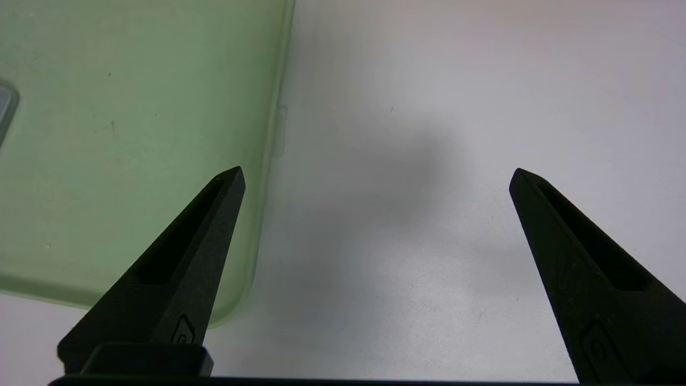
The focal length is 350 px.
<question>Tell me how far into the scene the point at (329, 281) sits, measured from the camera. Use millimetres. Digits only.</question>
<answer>210</answer>
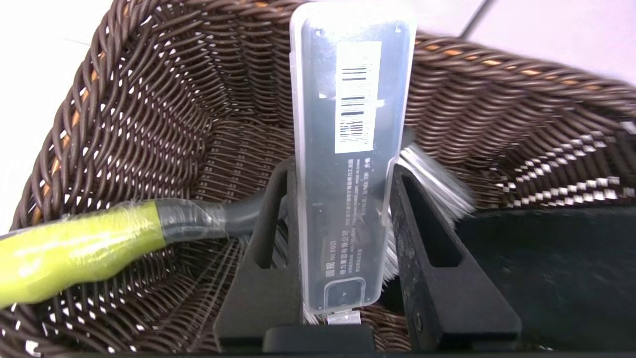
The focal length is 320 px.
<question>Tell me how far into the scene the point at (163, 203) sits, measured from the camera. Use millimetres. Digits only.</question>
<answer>143</answer>
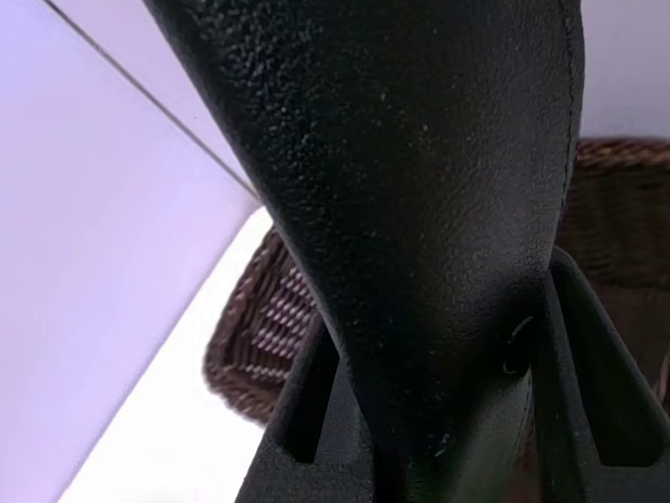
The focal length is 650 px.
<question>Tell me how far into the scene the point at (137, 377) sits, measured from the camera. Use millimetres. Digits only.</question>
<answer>659</answer>
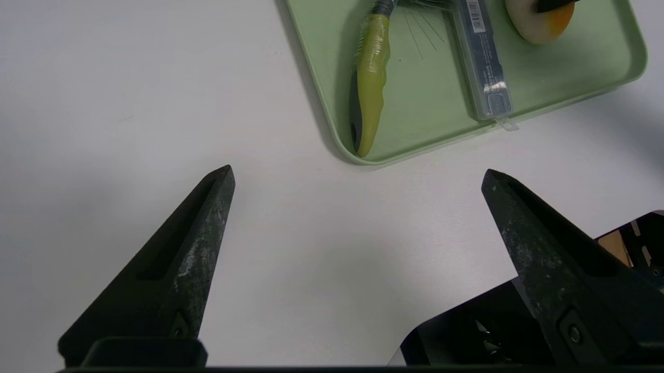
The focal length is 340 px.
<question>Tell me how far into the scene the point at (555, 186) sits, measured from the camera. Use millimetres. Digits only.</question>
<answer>338</answer>
